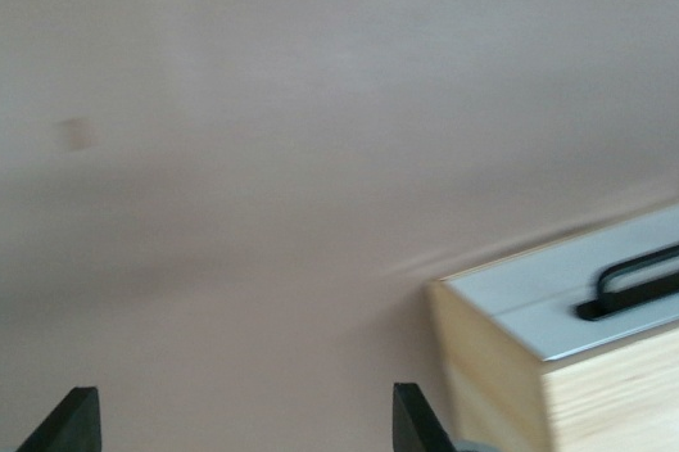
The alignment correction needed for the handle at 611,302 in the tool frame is 28.7 cm to the right and 4.0 cm down.
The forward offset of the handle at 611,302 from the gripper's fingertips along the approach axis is 24.6 cm.
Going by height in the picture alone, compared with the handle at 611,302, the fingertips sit lower.
